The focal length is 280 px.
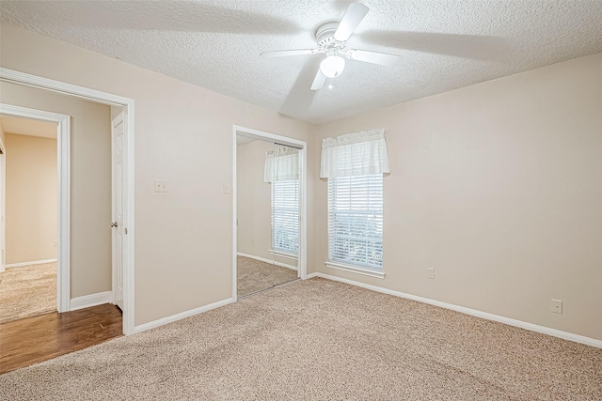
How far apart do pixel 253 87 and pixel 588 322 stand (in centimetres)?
374

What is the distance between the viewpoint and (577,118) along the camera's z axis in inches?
94.0

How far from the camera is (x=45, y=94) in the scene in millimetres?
3082

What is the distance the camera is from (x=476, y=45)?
2172mm

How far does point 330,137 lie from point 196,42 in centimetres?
246

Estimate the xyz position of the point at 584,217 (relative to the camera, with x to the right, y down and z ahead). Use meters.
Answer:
(2.40, 0.14, 2.35)

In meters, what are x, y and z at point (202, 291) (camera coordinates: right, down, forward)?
(-1.07, 0.99, 3.03)

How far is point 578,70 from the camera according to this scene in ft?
7.79

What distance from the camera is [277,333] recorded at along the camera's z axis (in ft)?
8.24

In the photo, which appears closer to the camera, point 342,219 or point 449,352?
point 449,352

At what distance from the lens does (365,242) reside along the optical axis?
3.91 metres

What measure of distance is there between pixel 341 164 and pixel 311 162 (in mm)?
546

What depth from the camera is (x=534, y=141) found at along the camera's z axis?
2.59m

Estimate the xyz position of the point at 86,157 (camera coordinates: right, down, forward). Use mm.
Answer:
(-2554, -514, 3309)

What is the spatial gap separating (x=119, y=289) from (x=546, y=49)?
15.3 ft

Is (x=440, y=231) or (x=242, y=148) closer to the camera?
(x=440, y=231)

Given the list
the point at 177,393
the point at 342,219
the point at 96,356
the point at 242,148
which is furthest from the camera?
the point at 242,148

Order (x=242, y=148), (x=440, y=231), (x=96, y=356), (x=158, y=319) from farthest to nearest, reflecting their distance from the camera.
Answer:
1. (x=242, y=148)
2. (x=440, y=231)
3. (x=158, y=319)
4. (x=96, y=356)

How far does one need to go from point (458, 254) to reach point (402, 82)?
6.37 feet

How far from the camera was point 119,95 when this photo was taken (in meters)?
2.45

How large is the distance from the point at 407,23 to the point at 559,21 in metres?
1.00

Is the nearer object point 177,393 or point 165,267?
point 177,393

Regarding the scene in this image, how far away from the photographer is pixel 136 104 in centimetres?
255
